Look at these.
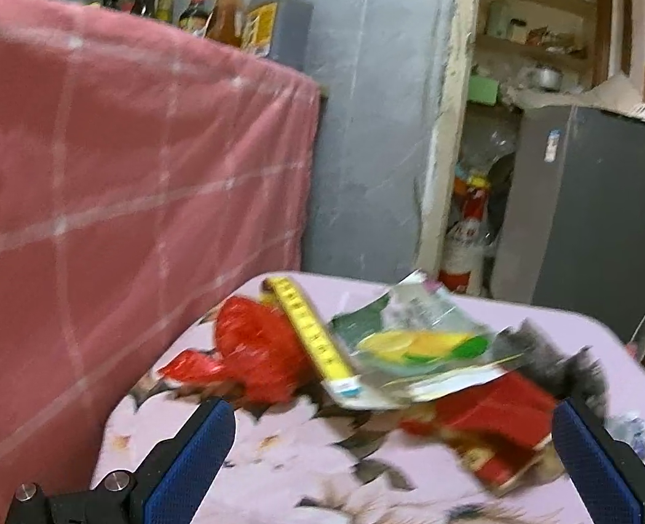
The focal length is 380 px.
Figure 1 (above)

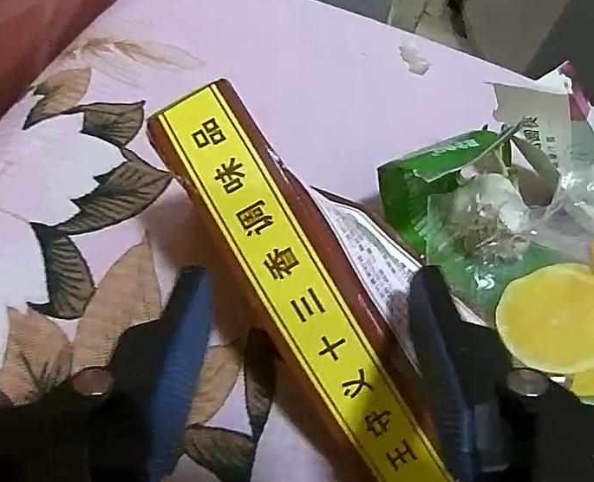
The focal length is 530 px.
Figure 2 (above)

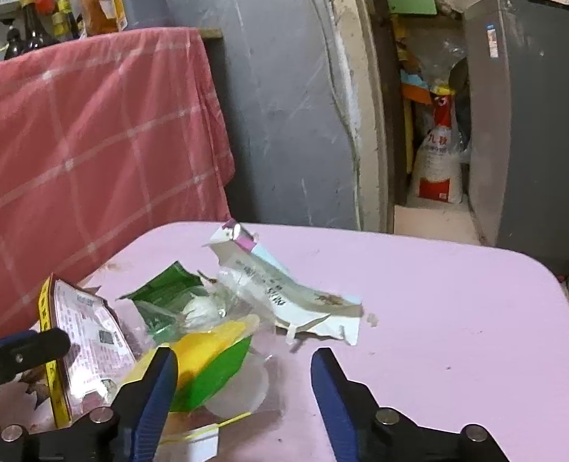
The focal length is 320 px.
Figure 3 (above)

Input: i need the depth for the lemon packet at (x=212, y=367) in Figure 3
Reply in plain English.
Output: The lemon packet at (x=212, y=367) in Figure 3 sits 4.5 inches from the camera.
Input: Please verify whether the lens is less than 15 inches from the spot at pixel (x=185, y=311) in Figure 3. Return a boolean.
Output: True
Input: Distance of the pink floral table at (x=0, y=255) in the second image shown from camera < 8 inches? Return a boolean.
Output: True
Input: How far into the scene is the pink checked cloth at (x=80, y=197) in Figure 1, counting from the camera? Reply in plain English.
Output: The distance between the lens and the pink checked cloth at (x=80, y=197) in Figure 1 is 7.7 inches.
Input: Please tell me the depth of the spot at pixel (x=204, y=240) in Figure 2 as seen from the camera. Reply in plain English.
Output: The camera is separated from the spot at pixel (x=204, y=240) in Figure 2 by 6.5 inches.
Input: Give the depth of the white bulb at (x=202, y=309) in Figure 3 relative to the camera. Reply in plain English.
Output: From the lens, the white bulb at (x=202, y=309) in Figure 3 is about 7.7 inches away.
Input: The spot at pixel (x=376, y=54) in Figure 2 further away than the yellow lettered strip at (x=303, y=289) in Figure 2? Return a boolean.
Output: True
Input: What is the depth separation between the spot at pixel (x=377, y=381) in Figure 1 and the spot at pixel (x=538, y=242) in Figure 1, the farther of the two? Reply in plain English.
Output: Subtracting the depth of the spot at pixel (x=377, y=381) in Figure 1 from that of the spot at pixel (x=538, y=242) in Figure 1 gives 31.9 inches.
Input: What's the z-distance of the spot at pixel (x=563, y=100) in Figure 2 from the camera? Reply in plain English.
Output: From where the picture was taken, the spot at pixel (x=563, y=100) in Figure 2 is about 7.5 inches away.
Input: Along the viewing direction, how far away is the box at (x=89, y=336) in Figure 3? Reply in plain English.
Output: Seen from the camera, the box at (x=89, y=336) in Figure 3 lies at a depth of 6.6 inches.
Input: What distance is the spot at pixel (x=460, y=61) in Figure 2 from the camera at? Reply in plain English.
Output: Along the camera's viewing axis, the spot at pixel (x=460, y=61) in Figure 2 is 11.5 inches out.
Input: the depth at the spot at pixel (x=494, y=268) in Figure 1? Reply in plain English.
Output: Looking through the camera, the spot at pixel (x=494, y=268) in Figure 1 is about 56.9 inches away.
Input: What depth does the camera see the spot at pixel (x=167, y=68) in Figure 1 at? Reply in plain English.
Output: The spot at pixel (x=167, y=68) in Figure 1 has a depth from the camera of 9.5 inches.
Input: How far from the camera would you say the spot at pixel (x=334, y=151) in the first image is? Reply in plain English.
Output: In camera coordinates, the spot at pixel (x=334, y=151) in the first image has a depth of 27.3 inches.
